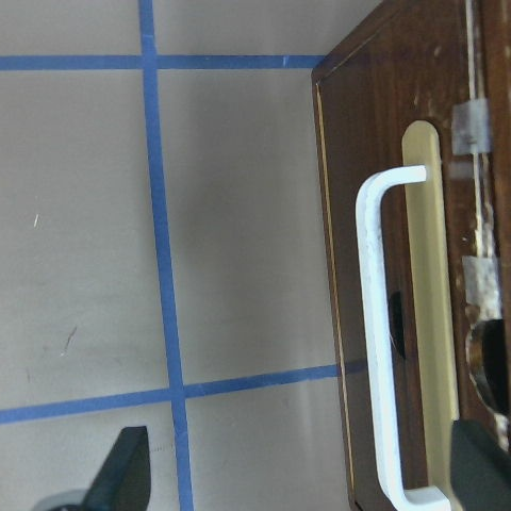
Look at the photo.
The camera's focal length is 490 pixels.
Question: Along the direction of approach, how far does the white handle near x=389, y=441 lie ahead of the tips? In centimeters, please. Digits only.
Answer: 7.1

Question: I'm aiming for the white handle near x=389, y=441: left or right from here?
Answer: right

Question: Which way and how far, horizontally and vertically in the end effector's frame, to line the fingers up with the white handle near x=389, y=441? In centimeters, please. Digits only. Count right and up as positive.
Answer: [4.9, -3.8]

